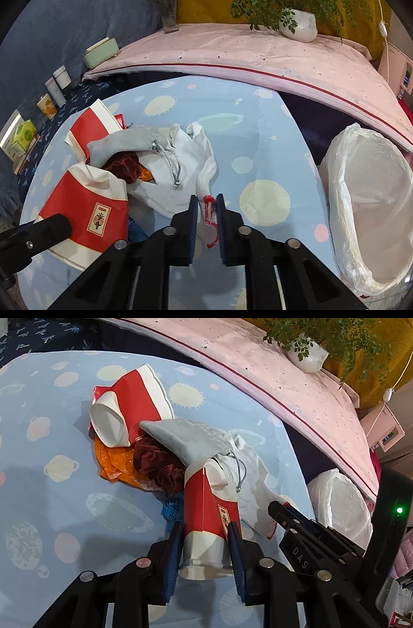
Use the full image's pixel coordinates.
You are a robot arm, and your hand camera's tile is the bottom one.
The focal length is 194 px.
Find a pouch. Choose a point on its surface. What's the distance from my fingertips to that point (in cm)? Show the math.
Where the fingertips would meet: pixel (204, 526), depth ≈ 13.1 cm
Pouch: pixel (185, 442), depth ≈ 17.9 cm
Ahead = object depth − fingertip depth = 17.9 − 13.1 = 4.8 cm
Right of the fingertips ≈ -1.8 cm
Down from the fingertips ≈ -6.7 cm
Total distance = √(ahead² + right² + down²) = √(4.8² + (-1.8)² + (-6.7)²) = 8.4 cm
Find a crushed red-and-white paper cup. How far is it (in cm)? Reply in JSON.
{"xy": [207, 520], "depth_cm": 11.0}
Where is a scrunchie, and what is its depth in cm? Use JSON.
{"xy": [157, 466], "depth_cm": 17.9}
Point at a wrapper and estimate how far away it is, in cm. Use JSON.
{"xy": [116, 464], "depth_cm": 18.4}
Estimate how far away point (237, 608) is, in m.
0.17
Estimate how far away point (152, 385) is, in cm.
19.8
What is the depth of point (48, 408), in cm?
19.6
